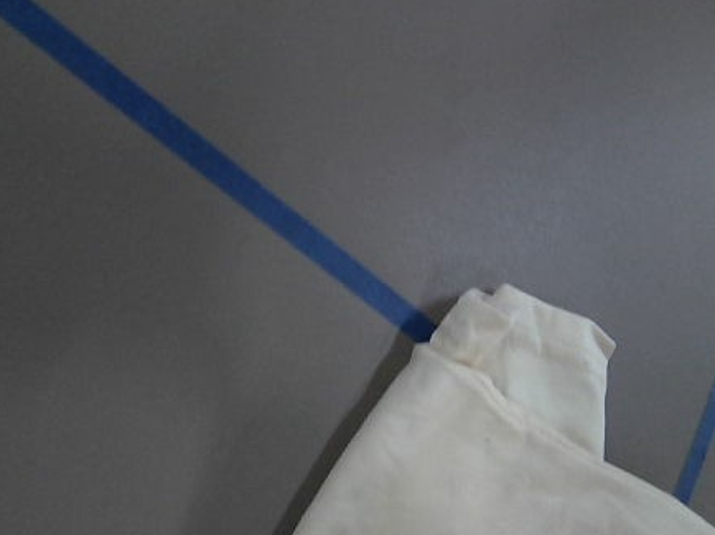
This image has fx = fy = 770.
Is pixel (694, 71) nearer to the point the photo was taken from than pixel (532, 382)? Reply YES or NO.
NO

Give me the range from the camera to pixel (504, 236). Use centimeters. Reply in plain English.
That's 27.7 cm.

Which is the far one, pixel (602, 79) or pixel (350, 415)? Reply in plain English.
Pixel (602, 79) is deeper.

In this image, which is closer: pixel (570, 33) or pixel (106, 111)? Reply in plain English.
Should be pixel (106, 111).

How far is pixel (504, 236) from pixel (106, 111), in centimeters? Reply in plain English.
Close to 14.0 cm.

